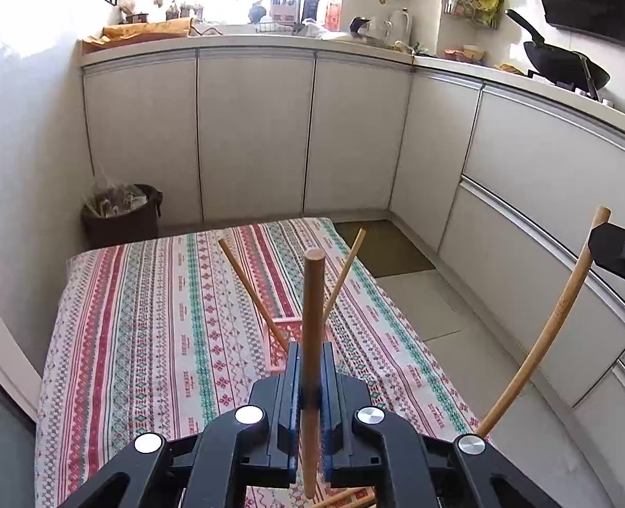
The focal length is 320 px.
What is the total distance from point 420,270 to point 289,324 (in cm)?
92.5

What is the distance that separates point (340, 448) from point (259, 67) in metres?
1.102

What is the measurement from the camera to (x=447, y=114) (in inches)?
37.71

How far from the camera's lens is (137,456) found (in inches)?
2.25

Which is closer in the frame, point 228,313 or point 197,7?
point 228,313

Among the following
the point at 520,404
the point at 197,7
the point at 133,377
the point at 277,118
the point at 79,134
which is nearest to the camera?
the point at 133,377

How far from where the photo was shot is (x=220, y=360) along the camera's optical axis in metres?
0.424

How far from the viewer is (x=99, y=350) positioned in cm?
39.7

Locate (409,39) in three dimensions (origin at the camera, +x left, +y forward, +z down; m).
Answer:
(-0.502, 1.364, -1.123)

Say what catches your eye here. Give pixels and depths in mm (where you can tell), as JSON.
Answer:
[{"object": "wok", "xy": [562, 63]}, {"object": "dark waste bin", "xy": [122, 221], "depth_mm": 805}, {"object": "striped tablecloth", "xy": [144, 328], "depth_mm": 449}, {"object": "light wooden chopstick", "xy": [312, 328]}]

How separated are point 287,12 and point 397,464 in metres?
1.681

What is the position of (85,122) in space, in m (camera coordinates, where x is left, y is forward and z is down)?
(0.748, 0.815, -0.449)

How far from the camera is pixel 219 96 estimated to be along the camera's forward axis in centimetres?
94.4

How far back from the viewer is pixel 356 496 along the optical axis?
0.909 ft

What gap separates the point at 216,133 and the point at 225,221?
1.141 feet

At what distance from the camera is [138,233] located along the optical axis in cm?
86.0

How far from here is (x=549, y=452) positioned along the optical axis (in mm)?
554

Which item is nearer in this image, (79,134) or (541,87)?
(541,87)
